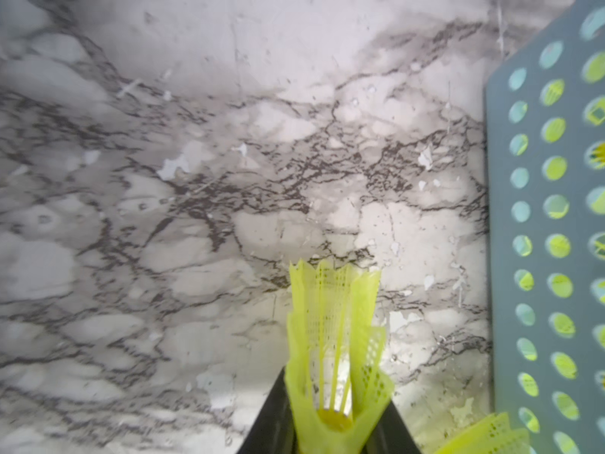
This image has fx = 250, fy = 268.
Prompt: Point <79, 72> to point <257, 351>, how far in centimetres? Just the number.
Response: 13.0

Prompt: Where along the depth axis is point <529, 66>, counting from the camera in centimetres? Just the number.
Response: 10.6

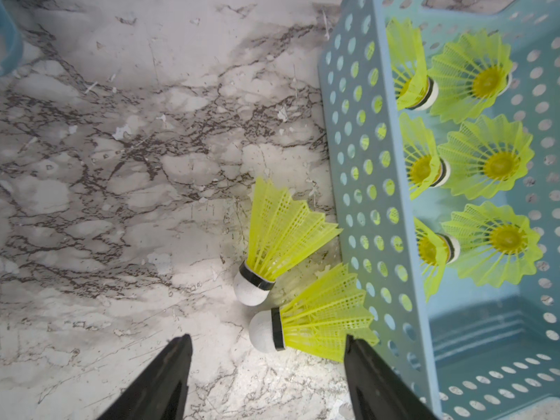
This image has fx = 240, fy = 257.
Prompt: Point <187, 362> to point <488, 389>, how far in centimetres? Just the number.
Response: 23.7

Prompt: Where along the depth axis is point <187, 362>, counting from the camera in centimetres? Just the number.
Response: 9.6

